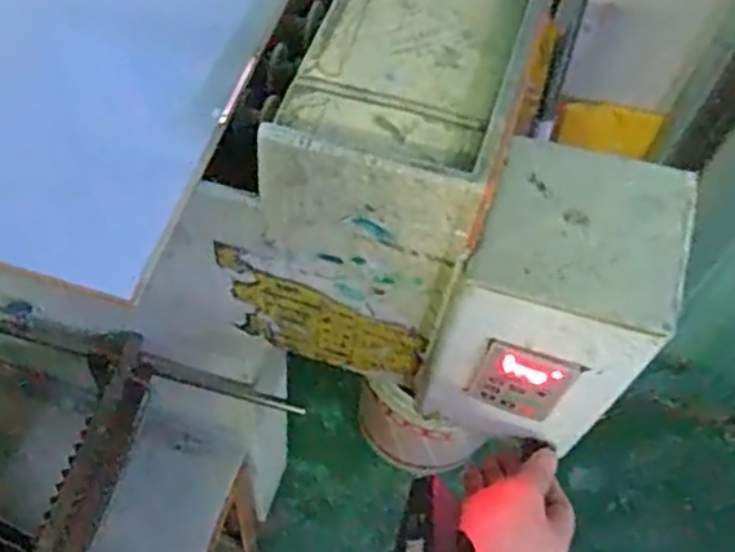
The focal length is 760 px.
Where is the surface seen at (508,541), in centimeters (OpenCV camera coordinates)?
(9.4, 18.1, 52.2)

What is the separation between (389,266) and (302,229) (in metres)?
0.07

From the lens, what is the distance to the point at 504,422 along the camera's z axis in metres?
0.62

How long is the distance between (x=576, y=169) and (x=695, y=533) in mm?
1185

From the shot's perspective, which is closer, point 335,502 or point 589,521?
point 335,502

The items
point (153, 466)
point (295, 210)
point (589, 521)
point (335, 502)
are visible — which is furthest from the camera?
point (589, 521)

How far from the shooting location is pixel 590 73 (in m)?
1.10

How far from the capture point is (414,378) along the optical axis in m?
0.65

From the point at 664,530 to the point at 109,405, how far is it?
1.20 metres

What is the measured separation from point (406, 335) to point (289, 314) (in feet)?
0.32

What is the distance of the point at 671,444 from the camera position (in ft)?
5.33

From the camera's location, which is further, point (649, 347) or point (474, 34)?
point (474, 34)

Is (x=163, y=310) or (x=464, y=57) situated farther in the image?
(x=163, y=310)

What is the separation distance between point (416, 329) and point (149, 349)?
0.33 m

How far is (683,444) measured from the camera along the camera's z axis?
63.35 inches

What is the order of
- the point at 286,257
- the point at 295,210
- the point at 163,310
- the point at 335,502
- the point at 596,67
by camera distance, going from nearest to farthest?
the point at 295,210
the point at 286,257
the point at 163,310
the point at 596,67
the point at 335,502

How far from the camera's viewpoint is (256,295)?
0.62 meters

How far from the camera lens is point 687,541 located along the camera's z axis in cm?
148.8

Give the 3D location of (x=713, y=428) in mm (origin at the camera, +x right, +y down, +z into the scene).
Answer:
(660, 305, 1587)

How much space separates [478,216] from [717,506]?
4.241 feet

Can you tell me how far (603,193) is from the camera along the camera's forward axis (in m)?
0.54

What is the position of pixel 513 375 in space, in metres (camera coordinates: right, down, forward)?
(0.100, 0.072, 0.553)

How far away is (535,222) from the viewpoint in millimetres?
525
